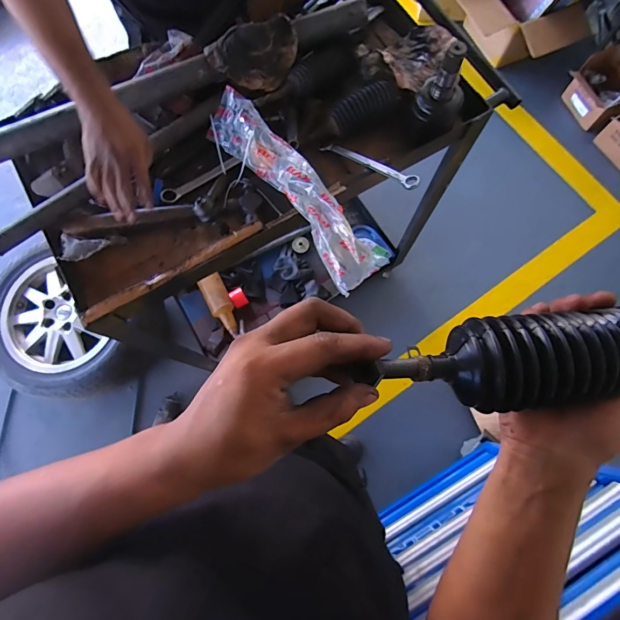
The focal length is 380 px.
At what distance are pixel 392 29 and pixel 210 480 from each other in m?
0.881

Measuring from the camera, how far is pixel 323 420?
22.9cm

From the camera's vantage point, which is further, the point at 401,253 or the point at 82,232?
the point at 401,253

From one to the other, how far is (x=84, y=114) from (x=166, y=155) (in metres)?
0.158

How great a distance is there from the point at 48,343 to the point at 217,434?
4.185 feet

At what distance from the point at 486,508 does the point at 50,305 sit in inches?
54.18

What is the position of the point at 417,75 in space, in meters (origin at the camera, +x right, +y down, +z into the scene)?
(0.195, -0.423, 0.687)

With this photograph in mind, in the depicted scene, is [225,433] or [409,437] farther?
[409,437]

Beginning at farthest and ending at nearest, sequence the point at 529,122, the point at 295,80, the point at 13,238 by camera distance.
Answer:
the point at 529,122 > the point at 295,80 > the point at 13,238

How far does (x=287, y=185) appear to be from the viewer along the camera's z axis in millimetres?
618

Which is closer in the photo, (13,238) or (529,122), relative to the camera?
(13,238)

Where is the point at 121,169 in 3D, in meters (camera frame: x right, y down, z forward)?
(-0.282, -0.211, 0.572)

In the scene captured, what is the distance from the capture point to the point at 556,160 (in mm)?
1492

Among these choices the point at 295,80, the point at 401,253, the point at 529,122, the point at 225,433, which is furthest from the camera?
the point at 529,122

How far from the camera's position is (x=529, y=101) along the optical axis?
159.1 cm

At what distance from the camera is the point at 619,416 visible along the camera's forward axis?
27.0cm

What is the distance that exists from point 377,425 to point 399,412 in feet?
0.308

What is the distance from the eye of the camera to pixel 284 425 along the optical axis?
0.223 m

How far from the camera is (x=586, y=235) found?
1.489m

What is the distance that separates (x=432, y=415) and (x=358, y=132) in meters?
0.946

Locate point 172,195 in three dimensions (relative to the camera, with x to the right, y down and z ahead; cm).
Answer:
(-24.8, -20.7, 68.9)

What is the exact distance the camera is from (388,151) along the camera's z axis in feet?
2.251

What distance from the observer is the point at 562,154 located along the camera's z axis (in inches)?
58.36
